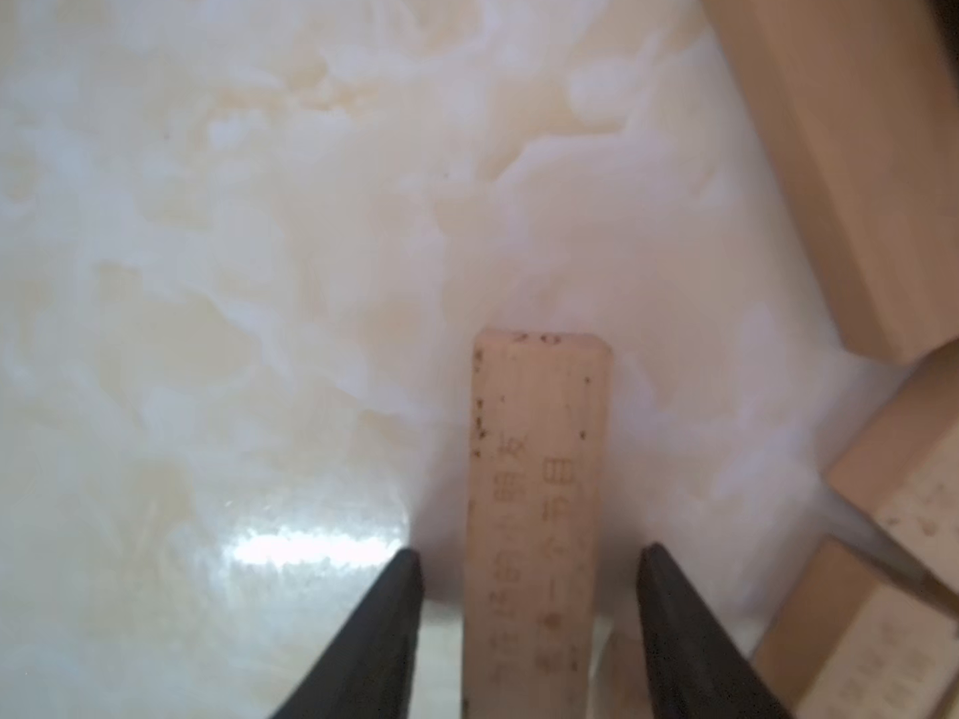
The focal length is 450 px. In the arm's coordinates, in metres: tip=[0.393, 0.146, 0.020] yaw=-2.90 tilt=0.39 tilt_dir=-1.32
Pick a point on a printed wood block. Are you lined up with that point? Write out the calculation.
Printed wood block: at (539, 444)
Where the gripper would land: (525, 574)
Gap right in the picture ≈ 0.002 m
Gap up in the picture ≈ 0.032 m
Picture right, in the arm's axes = (cos(yaw), sin(yaw)) = (cos(-2.90), sin(-2.90)) = (-0.971, -0.239)
Picture up, in the arm's axes = (-sin(yaw), cos(yaw)) = (0.239, -0.971)
Move = gap right · picture right + gap up · picture up = 0.002 · (-0.971, -0.239) + 0.032 · (0.239, -0.971) = (0.006, -0.032) m
New position = tip + move = (0.393, 0.146) + (0.006, -0.032) = (0.399, 0.114) m
Distance to move = √(0.006² + (-0.032)²) = 0.033 m
Lined up (within 0.02 m)? 0.033 ≥ 0.02, so no
